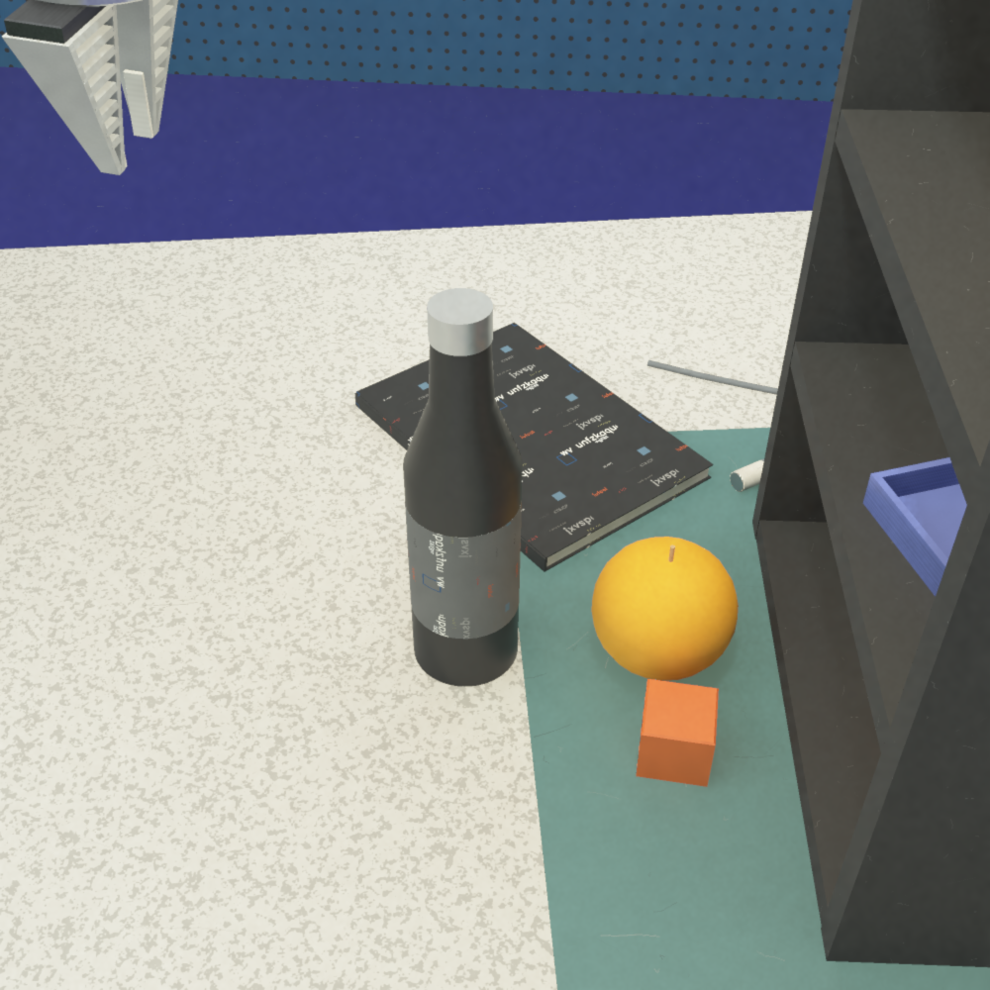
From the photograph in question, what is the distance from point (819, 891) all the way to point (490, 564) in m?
0.223

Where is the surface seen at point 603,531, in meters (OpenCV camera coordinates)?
(0.068, 0.023, 0.782)

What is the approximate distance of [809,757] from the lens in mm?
639

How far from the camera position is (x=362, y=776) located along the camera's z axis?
2.130 feet

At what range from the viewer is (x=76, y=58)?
1.393 ft

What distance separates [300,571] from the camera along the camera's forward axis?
761mm

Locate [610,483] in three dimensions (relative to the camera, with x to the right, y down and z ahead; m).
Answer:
(0.074, -0.007, 0.804)

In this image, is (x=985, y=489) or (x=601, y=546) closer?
(x=985, y=489)

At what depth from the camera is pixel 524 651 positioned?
0.713 m

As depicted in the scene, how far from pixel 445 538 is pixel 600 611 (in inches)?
4.18

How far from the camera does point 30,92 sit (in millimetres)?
3193

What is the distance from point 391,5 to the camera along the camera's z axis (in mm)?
3111

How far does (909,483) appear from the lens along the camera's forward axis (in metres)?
0.579

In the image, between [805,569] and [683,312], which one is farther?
[683,312]

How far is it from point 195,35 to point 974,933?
3.149m

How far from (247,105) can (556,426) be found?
256.5 cm

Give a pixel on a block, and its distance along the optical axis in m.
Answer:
(677, 733), 0.625 m

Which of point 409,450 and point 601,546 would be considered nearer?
point 409,450
